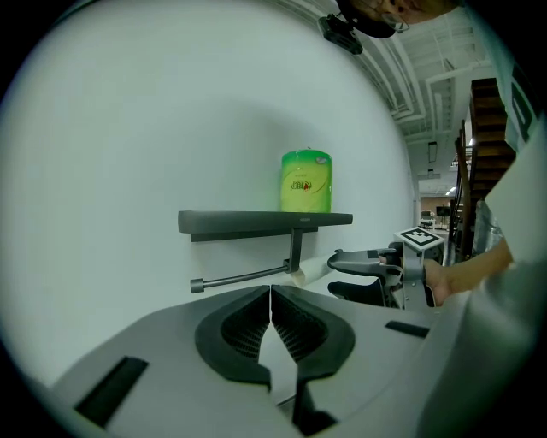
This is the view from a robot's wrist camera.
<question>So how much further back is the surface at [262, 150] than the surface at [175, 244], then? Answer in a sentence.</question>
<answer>How much farther the surface at [262, 150] is than the surface at [175, 244] from the camera: 0.062 meters.</answer>
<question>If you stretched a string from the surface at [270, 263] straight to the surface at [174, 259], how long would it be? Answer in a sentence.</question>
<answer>The direct distance between the surface at [270, 263] and the surface at [174, 259] works out to 0.173 meters.</answer>
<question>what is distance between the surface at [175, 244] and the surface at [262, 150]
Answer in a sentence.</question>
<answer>In the real scene, the surface at [175, 244] and the surface at [262, 150] are separated by 0.224 meters, point to point.</answer>
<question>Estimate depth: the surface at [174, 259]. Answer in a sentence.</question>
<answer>The camera depth at the surface at [174, 259] is 0.168 meters.</answer>
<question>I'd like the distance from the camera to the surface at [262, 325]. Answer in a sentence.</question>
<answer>In camera coordinates, the surface at [262, 325] has a depth of 0.085 meters.</answer>
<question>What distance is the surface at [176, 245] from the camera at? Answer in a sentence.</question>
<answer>The camera depth at the surface at [176, 245] is 0.169 meters.</answer>
